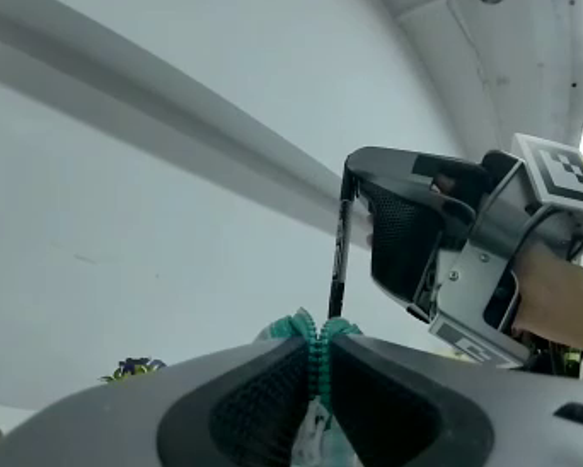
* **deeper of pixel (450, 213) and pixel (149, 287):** pixel (149, 287)
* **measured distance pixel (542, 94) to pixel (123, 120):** 144.6 inches
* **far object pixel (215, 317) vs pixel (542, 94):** pixel (542, 94)
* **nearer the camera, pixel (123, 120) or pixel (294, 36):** pixel (123, 120)
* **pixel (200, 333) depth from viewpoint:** 26.9 inches
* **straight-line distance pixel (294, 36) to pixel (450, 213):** 35.6 inches
